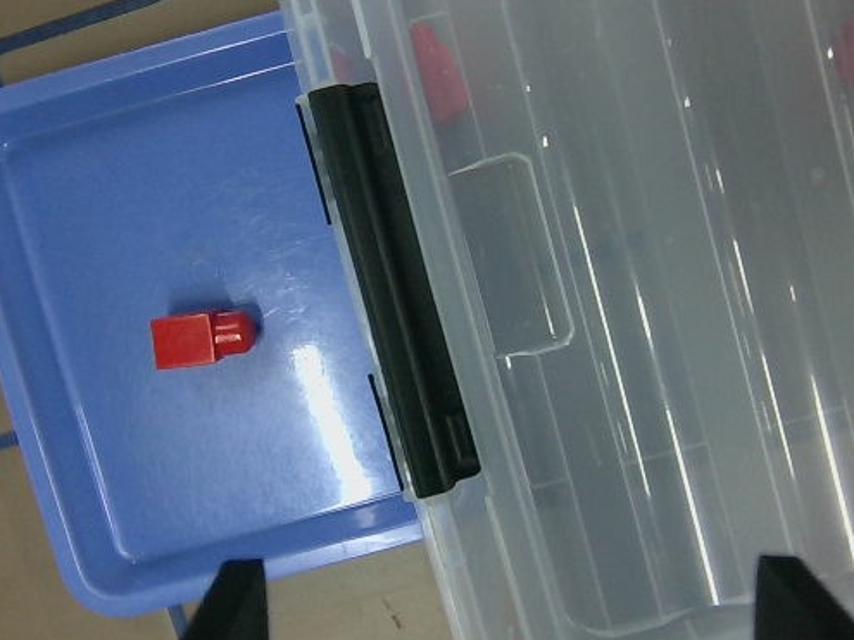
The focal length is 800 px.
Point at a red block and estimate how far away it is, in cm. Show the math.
Location: (190, 340)
Edges: (154, 345), (253, 332)
Size in pixels = √((253 - 154)² + (345 - 332)²) = 100 px
Real size ≈ 5.9 cm
Depth = focal length · real size / size in pixels = 800 · 5.9 / 100 = 47.2 cm
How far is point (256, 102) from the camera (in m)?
0.509
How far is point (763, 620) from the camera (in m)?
0.141
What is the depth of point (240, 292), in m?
0.517
